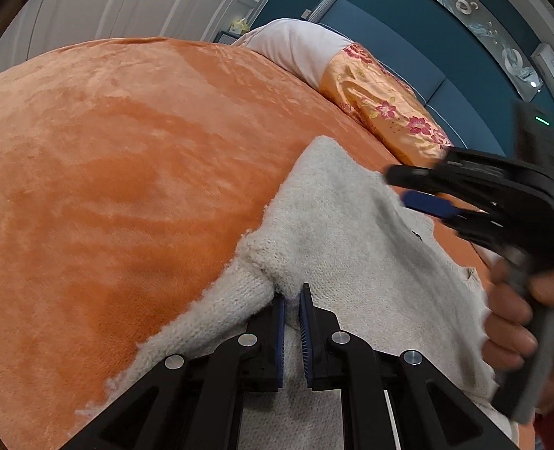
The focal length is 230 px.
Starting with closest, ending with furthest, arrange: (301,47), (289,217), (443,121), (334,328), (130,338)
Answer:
(130,338) < (334,328) < (289,217) < (301,47) < (443,121)

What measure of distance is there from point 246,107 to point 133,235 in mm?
205

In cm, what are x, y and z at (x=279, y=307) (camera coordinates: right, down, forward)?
(0.1, 3.5, 9.6)

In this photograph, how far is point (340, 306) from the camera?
4.71 inches

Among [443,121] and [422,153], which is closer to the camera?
[422,153]

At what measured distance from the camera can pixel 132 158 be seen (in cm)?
10.7

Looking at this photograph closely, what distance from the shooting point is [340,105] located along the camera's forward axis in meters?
0.635

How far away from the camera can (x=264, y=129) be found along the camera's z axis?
21.4cm

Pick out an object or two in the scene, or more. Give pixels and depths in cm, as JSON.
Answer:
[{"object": "floral orange pillow", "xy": [385, 102], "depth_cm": 58.4}, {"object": "orange plush bed cover", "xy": [115, 170], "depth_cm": 9.6}, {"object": "cream knit sweater", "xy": [343, 216], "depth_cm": 16.9}, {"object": "white pillow", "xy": [286, 46], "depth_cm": 60.1}, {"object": "blue headboard", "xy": [396, 52], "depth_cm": 107.3}]

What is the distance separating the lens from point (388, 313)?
134 millimetres

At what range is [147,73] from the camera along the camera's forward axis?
0.179 metres

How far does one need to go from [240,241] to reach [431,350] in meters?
0.164

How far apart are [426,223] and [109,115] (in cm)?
36.9

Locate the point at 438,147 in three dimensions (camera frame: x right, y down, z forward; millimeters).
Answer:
(495, -247, 572)

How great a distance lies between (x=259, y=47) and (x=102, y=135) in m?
0.763

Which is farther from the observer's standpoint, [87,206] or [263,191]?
[263,191]

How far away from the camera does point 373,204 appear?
0.211 meters

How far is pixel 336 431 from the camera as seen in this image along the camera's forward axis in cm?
7.2
